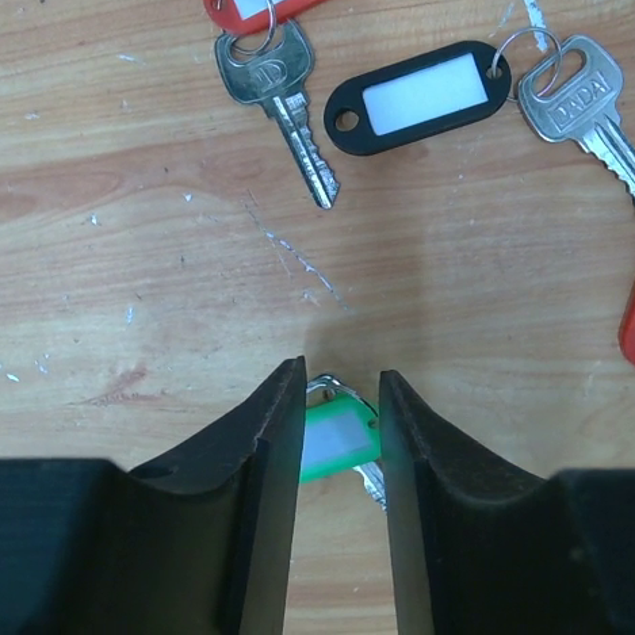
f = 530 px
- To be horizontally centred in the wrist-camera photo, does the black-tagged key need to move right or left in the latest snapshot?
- left
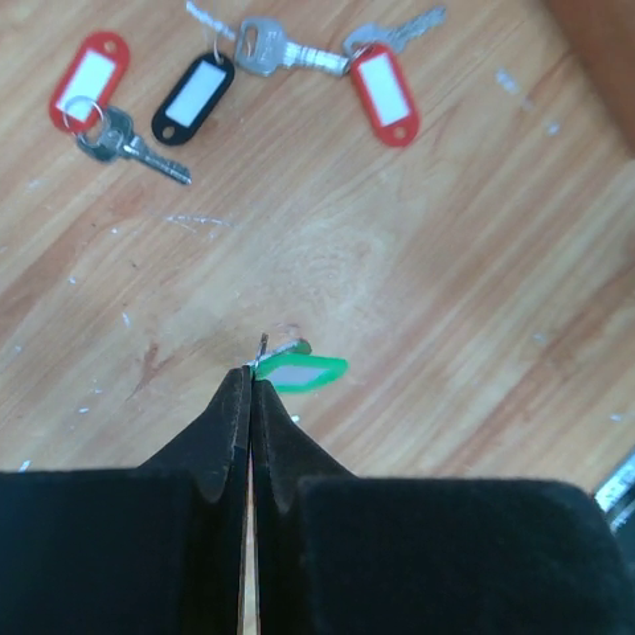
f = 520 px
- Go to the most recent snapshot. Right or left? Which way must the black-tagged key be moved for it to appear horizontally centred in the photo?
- right
